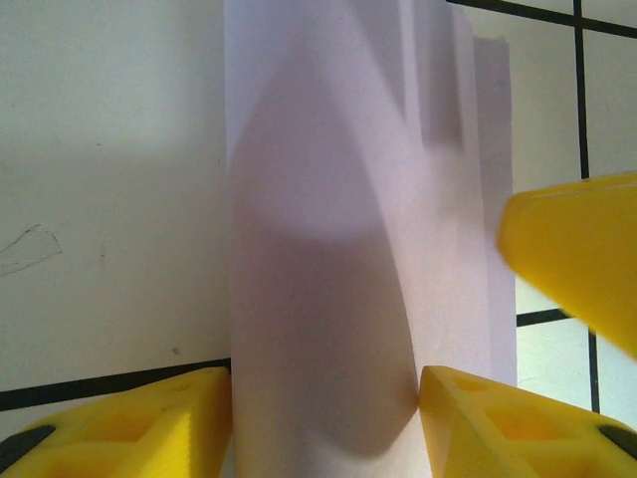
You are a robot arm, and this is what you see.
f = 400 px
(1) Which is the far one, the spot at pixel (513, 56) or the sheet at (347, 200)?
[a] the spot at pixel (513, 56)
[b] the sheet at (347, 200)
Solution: [a] the spot at pixel (513, 56)
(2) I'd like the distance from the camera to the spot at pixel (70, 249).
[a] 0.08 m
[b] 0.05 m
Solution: [a] 0.08 m
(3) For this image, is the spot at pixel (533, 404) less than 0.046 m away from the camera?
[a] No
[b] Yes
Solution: [a] No
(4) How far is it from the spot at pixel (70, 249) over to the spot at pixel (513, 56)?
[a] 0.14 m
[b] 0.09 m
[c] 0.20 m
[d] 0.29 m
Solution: [a] 0.14 m
